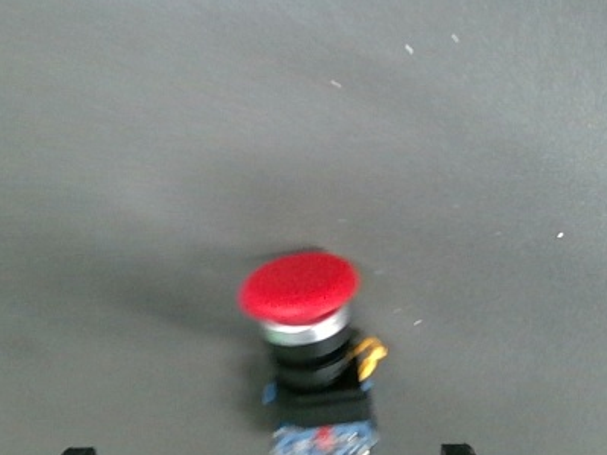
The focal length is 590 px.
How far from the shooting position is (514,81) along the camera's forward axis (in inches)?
7.44

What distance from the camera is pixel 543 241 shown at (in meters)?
0.206

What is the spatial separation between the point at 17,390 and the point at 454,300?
171 mm

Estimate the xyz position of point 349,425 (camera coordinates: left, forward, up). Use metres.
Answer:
(-0.016, 0.199, -0.068)

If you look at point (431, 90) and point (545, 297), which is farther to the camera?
point (545, 297)

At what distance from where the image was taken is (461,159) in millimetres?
197

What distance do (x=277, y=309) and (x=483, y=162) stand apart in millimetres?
84

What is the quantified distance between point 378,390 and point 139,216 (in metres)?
0.111

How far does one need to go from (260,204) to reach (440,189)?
0.061m

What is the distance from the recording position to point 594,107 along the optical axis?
7.52 inches

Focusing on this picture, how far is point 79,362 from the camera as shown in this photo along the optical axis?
0.731 ft

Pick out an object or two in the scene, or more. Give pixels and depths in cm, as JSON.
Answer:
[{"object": "red button", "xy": [308, 355], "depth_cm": 19.0}]

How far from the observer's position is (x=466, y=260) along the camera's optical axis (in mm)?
208

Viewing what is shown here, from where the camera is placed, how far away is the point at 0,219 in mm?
205

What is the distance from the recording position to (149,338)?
219mm

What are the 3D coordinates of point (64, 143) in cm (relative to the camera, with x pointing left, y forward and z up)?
(7.9, 19.6, 2.7)

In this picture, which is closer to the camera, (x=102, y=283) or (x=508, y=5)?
(x=508, y=5)
